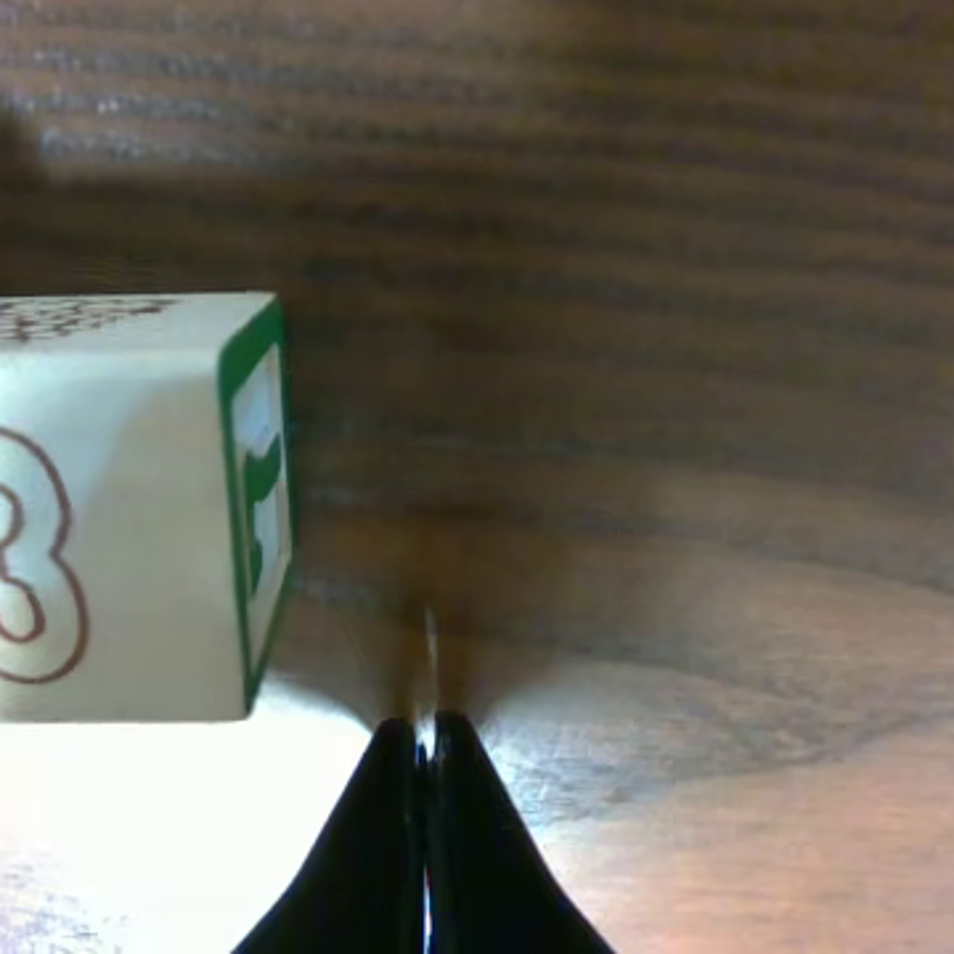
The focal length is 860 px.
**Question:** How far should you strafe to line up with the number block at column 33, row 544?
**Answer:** From here, 26 mm left.

